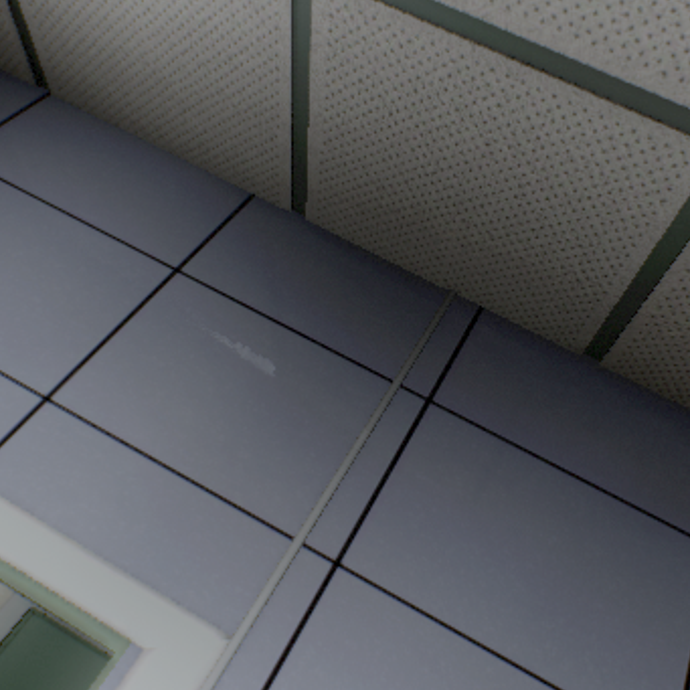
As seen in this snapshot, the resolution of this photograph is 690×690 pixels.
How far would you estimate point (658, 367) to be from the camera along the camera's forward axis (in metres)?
1.71

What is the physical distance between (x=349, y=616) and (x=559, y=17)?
131cm

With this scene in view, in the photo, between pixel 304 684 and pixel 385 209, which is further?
pixel 385 209

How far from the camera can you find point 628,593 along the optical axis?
4.86 ft

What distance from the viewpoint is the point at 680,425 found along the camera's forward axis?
5.70 ft

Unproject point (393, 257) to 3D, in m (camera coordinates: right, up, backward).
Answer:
(0.16, 0.27, -1.98)

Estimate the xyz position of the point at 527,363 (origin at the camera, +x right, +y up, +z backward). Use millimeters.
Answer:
(532, -52, -1823)

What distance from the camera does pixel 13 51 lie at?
7.33 feet

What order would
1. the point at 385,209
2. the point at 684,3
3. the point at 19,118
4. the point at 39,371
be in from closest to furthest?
the point at 684,3 < the point at 39,371 < the point at 385,209 < the point at 19,118

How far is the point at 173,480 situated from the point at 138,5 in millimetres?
1246

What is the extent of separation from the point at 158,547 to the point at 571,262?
1.20 meters

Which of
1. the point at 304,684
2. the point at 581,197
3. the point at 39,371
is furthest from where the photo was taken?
the point at 39,371

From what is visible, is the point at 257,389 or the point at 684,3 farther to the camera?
the point at 257,389

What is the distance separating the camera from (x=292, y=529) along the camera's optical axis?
153 cm

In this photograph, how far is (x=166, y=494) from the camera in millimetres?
1562

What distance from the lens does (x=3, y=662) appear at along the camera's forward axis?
4.24m

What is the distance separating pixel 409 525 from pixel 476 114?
3.20 ft

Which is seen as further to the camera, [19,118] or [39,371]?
[19,118]

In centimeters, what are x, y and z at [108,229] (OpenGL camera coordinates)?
(-68, 34, -199)

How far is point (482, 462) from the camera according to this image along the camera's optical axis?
1646mm

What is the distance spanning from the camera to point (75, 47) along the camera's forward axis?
2048mm

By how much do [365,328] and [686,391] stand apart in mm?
925

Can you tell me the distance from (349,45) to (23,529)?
1.30 m
